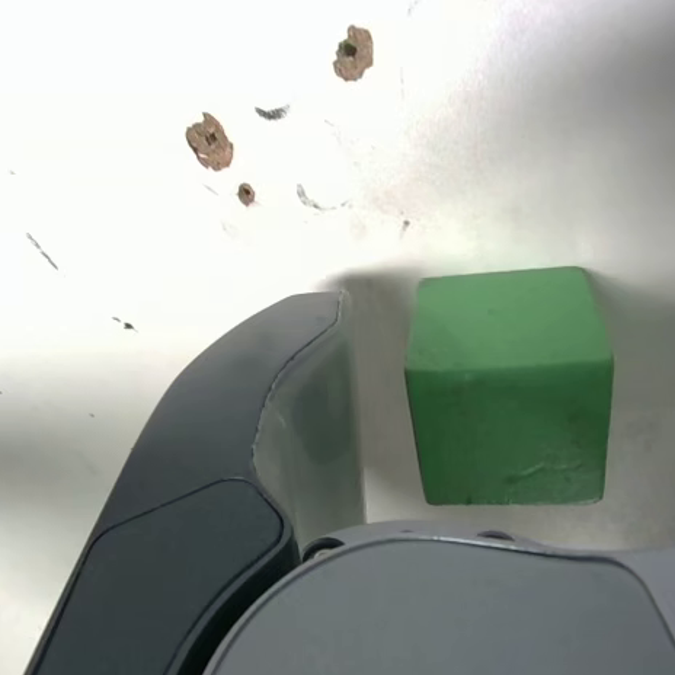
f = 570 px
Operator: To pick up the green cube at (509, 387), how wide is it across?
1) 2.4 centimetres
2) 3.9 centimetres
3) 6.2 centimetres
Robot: 2) 3.9 centimetres
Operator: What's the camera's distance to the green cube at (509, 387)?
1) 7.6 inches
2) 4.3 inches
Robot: 2) 4.3 inches
